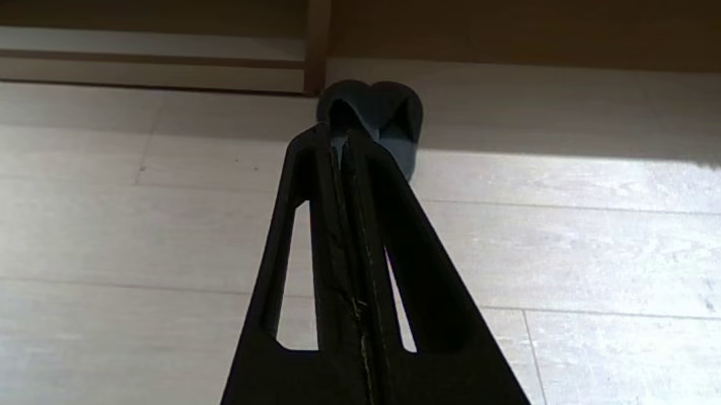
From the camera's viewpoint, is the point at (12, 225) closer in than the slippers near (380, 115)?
Yes
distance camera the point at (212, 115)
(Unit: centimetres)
The point at (212, 115) appears at a camera distance of 114.7cm.
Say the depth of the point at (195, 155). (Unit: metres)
In this image, the depth of the point at (195, 155) is roughly 1.073m.
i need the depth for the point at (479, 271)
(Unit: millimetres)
Measured from the camera, the point at (479, 271) is 962mm away.
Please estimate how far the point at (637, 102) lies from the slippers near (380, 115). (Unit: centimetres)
The real-world distance between the point at (637, 102) and the slippers near (380, 115) is approximately 50.6cm.
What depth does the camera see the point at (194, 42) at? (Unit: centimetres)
From the viewpoint of this photo, the point at (194, 42) is 116.9cm away.
